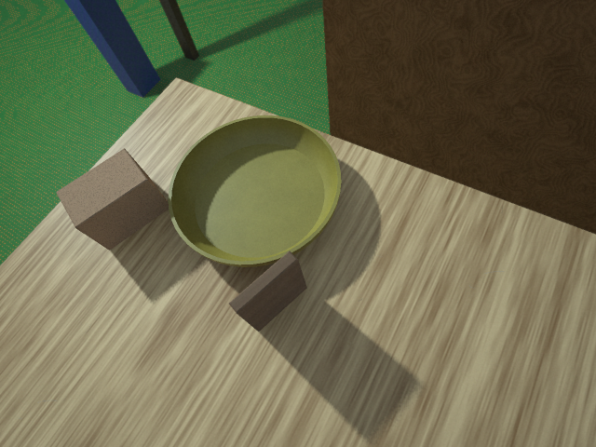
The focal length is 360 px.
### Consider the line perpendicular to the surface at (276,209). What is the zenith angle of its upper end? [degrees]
~0 degrees

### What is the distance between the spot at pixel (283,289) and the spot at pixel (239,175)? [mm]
~132 mm

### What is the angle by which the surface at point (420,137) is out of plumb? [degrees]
~0 degrees

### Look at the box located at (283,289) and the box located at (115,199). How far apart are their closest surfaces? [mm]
~132 mm

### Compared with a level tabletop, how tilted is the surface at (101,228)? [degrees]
~90 degrees

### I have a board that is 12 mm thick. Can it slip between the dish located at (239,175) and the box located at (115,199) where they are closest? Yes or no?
no

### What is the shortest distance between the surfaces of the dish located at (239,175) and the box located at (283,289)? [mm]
~13 mm

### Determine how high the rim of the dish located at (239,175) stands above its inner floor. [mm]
~23 mm

